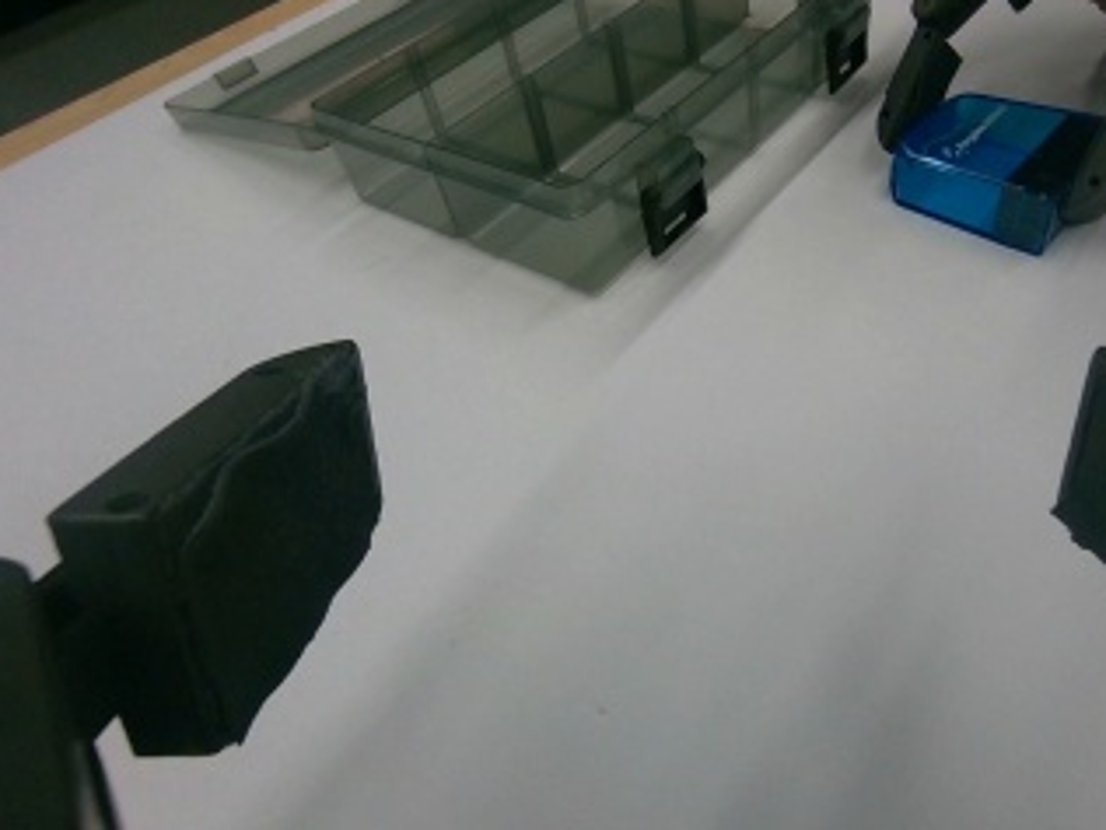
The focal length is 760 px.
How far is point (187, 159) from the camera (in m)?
0.346
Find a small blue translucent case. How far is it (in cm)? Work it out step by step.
Location: (988, 159)
Edge pixels: (911, 128), (1069, 187)
Span in pixels = √((1069 - 911)² + (187 - 128)²) = 169 px
Real span ≈ 5.6 cm
Distance from the camera = focal length × real span / span in pixels = 760 × 5.6 / 169 = 25.2 cm
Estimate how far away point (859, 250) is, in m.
0.247
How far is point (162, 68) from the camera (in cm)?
47.1
